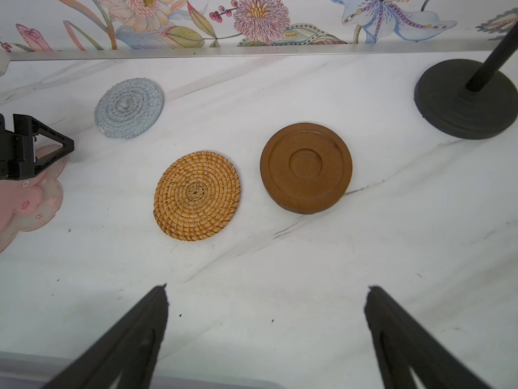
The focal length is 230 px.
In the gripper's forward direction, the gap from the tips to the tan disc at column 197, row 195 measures 18.1 centimetres.
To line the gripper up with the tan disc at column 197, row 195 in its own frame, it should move 8.6 centimetres left and 6.6 centimetres down.
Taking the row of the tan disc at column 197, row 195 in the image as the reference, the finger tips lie below it.
